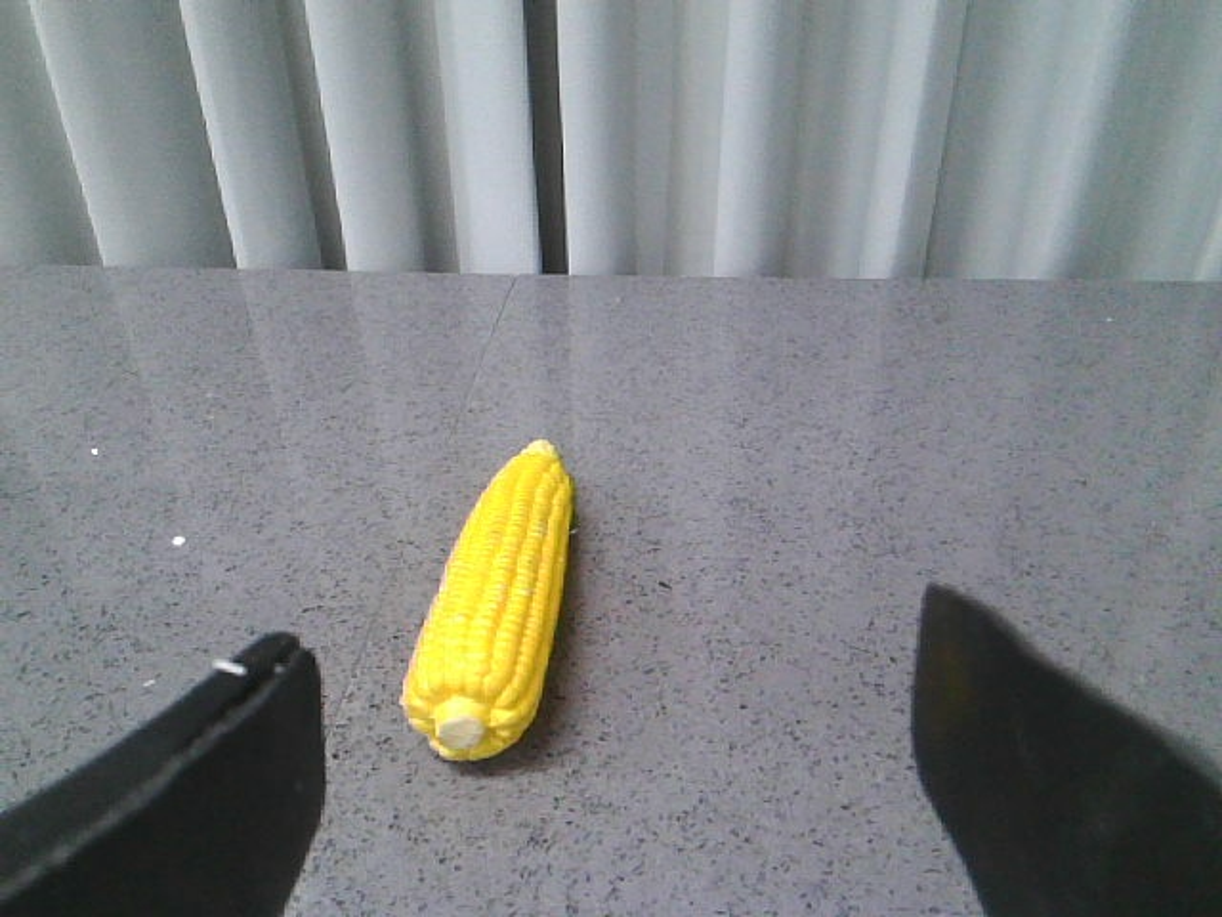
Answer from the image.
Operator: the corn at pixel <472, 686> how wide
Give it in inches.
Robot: Approx. 1.8 inches
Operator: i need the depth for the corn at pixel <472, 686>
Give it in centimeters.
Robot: Approx. 31.3 centimeters
